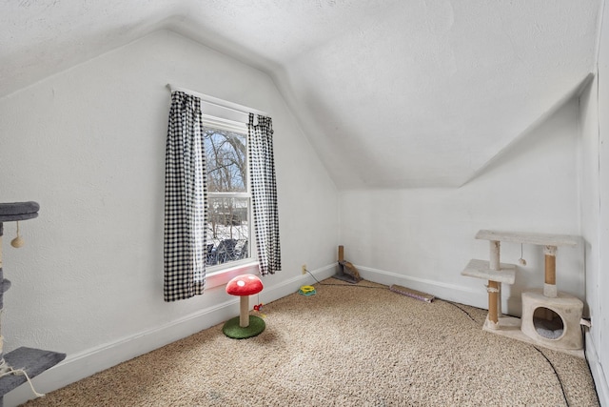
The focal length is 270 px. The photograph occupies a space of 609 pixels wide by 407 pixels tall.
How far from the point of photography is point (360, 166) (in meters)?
3.06

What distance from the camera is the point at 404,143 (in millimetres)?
2539

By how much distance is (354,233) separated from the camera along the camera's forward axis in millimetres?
3486

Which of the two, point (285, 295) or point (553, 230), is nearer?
point (553, 230)

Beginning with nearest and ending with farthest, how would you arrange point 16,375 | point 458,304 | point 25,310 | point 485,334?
1. point 16,375
2. point 25,310
3. point 485,334
4. point 458,304

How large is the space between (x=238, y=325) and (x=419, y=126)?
7.45ft

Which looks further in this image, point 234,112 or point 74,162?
point 234,112

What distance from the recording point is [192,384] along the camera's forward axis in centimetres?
156

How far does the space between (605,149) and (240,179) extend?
244cm

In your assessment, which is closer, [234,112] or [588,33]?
[588,33]

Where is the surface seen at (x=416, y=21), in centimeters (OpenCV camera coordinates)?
(71, -115, 170)

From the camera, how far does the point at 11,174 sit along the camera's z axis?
55.3 inches

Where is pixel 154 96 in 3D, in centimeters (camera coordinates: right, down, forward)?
(-108, -77, 192)

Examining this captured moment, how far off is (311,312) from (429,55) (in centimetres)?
227

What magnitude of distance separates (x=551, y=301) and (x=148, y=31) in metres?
3.32

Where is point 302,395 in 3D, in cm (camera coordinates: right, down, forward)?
(-1, 104, 146)

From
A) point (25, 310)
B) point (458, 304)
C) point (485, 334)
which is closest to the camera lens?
point (25, 310)

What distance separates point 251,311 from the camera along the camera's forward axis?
97.6 inches

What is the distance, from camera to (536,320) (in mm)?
2141

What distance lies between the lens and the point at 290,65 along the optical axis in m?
2.41

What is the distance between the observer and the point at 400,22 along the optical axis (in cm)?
174

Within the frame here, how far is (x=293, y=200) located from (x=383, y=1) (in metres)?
1.90

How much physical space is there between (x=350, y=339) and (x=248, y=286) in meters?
0.88
